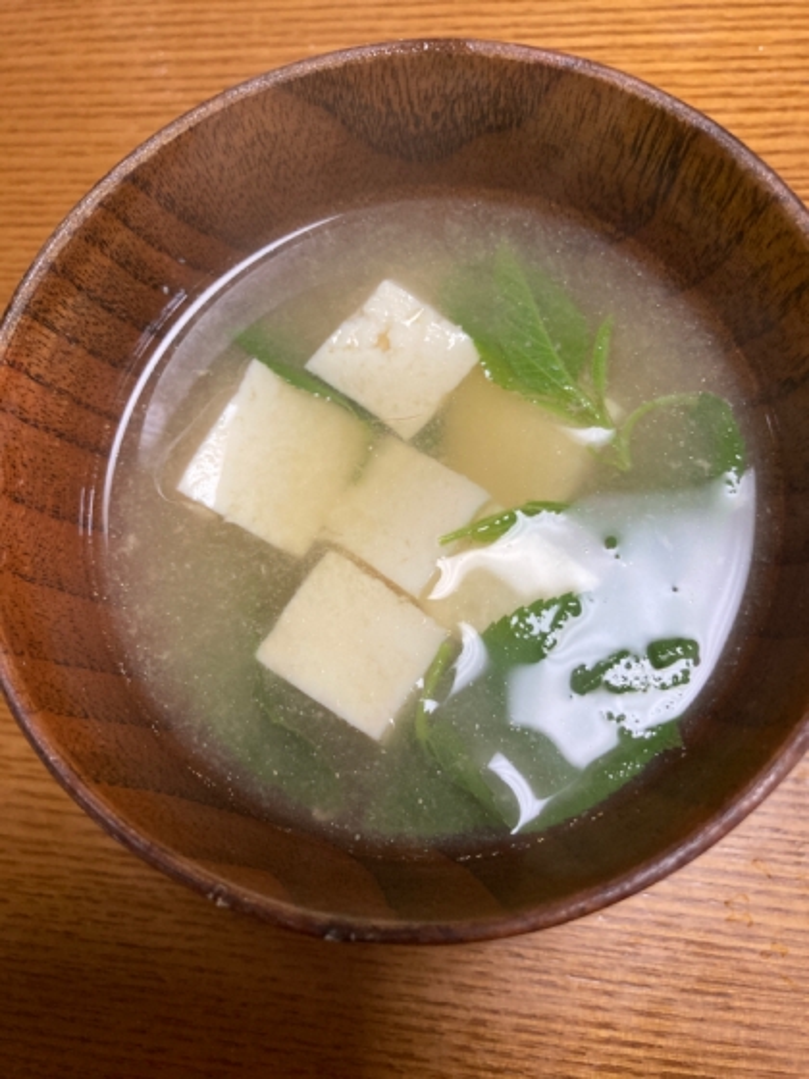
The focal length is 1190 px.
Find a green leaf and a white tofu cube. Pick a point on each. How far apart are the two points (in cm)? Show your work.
Green leaf: at (447, 735), depth: about 15.4 cm
White tofu cube: at (276, 461), depth: about 16.2 cm
Offset in the image plane: about 4.2 cm
Depth offset = 16.2 - 15.4 = 0.8 cm
Total distance = sqrt(offset in the image plane^2 + depth offset^2) = sqrt(4.2^2 + 0.8^2) = 4.3 cm
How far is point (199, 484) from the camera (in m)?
0.163
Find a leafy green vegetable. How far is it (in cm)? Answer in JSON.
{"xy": [565, 357], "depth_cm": 15.9}
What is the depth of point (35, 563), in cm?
14.6
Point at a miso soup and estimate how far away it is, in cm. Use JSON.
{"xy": [434, 523], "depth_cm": 15.7}
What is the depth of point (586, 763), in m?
0.151
